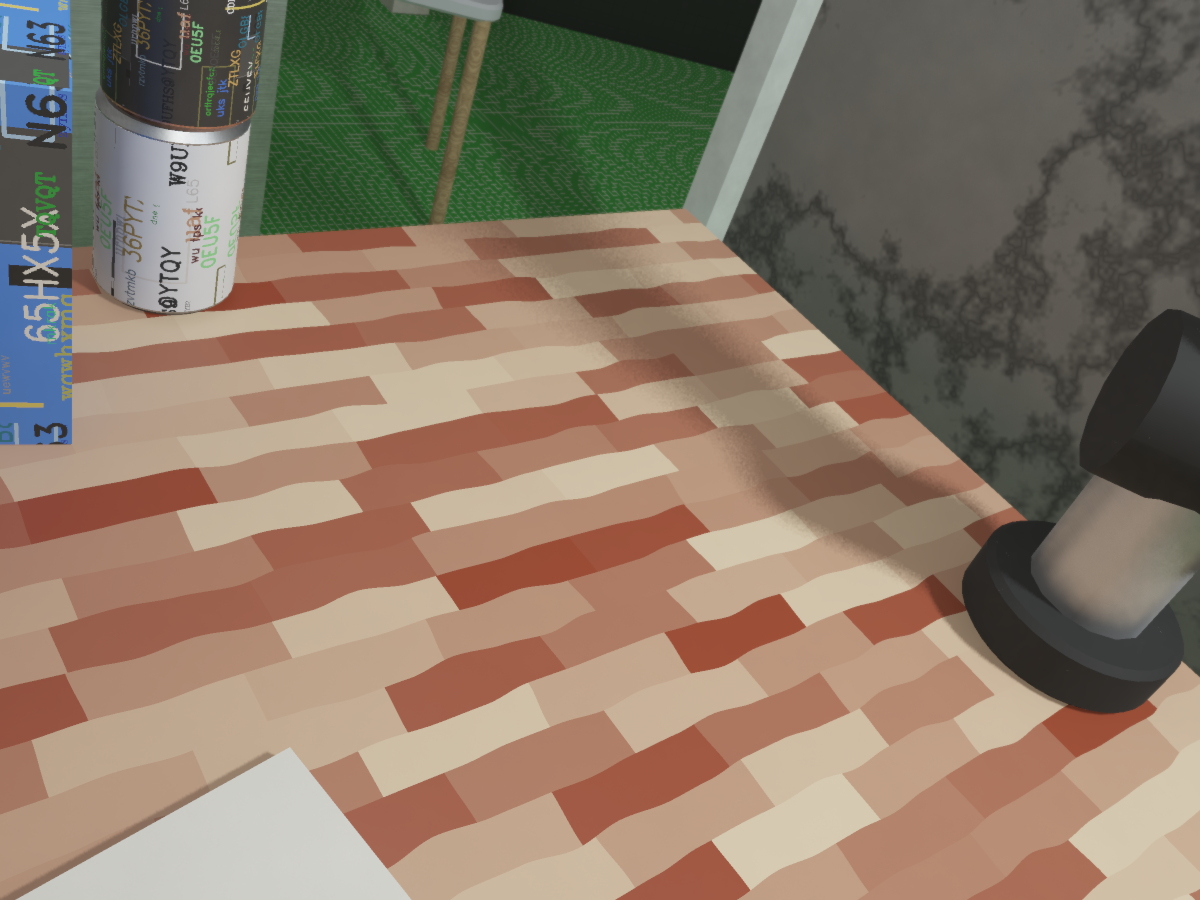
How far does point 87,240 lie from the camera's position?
168.3cm

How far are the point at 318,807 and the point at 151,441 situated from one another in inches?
8.51

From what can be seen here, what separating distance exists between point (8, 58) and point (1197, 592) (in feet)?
2.317

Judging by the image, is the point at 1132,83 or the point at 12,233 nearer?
the point at 12,233

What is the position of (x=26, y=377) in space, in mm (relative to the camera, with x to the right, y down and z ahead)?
(-250, -32, 482)

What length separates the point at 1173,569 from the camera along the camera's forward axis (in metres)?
0.547

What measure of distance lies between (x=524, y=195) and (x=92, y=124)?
3.243 feet

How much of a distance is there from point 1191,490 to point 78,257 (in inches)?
23.26

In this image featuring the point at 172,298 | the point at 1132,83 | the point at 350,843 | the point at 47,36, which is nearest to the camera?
the point at 350,843

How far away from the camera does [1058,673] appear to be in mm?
570

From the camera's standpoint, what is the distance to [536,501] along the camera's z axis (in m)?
0.580

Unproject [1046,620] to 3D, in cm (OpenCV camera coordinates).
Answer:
(23.2, 8.9, 57.4)

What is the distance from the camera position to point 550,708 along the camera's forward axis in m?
0.481

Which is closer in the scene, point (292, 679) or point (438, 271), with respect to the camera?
point (292, 679)

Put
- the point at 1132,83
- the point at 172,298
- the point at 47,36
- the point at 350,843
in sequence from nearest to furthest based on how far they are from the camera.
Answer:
the point at 350,843 → the point at 47,36 → the point at 172,298 → the point at 1132,83

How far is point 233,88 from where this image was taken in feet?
1.760

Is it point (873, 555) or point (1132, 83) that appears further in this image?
point (1132, 83)

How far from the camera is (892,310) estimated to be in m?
0.848

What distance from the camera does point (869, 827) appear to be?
19.05 inches

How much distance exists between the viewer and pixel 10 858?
1.210 feet

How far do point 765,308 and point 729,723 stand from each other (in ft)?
1.280

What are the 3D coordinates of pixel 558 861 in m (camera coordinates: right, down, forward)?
(-0.016, 0.159, 0.427)

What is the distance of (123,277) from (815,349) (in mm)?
456
